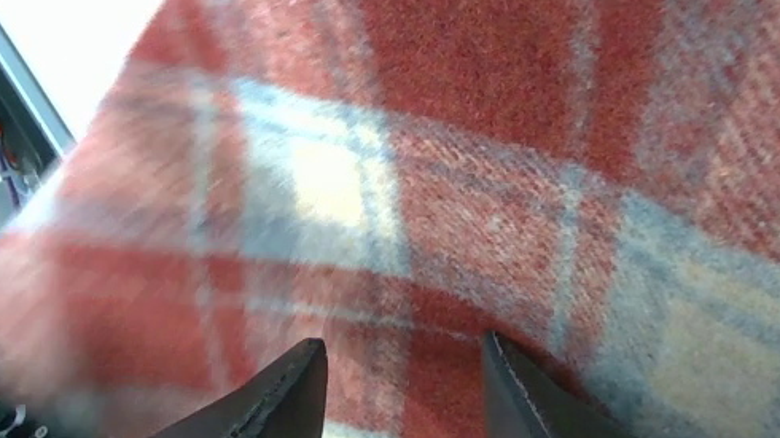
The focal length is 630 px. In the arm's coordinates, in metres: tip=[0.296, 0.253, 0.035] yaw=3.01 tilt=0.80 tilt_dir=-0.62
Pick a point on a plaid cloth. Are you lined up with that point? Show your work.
Plaid cloth: at (551, 121)
Where the gripper would land if it went straight down: (419, 340)
Gap right in the picture ≈ 0.029 m
Gap up in the picture ≈ 0.059 m
Picture right, in the arm's axes = (cos(yaw), sin(yaw)) = (cos(3.01), sin(3.01)) = (-0.991, 0.131)
Picture up, in the arm's axes = (-sin(yaw), cos(yaw)) = (-0.131, -0.991)
Move = gap right × picture right + gap up × picture up = 0.029 × (-0.991, 0.131) + 0.059 × (-0.131, -0.991) = (-0.036, -0.055) m
Goal = tip + move = (0.296, 0.253) + (-0.036, -0.055) = (0.260, 0.198) m
Distance to move = √((-0.036)² + (-0.055)²) = 0.066 m
Lined up (within 0.02 m)? 0.066 ≥ 0.02, so no
